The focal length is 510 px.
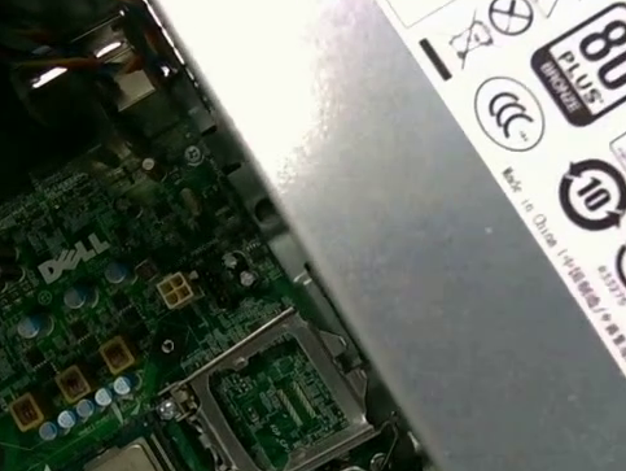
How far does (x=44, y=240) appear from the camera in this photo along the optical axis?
195mm

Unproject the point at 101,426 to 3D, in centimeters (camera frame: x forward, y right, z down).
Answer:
(18.5, -7.6, 6.9)

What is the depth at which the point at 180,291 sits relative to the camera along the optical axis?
7.07 inches

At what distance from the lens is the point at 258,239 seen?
0.193 meters

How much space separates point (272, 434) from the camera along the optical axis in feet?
0.603

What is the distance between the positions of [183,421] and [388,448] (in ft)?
0.245

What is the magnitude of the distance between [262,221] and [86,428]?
0.099 meters

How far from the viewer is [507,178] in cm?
4.8

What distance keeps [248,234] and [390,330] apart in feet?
0.492

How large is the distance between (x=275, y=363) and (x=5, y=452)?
0.333 feet

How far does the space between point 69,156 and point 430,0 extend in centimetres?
14.0

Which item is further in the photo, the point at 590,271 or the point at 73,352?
the point at 73,352

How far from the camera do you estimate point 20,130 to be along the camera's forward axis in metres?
0.131

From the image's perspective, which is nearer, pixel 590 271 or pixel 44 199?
pixel 590 271

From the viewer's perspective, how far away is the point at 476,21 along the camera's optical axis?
0.166 ft

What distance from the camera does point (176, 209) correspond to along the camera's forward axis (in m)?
0.195

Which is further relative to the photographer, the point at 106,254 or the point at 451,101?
the point at 106,254

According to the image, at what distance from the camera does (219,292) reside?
187mm

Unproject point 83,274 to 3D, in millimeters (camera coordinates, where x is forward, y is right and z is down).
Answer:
(193, -85, 15)

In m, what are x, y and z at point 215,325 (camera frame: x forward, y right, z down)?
(0.189, -0.036, 0.033)
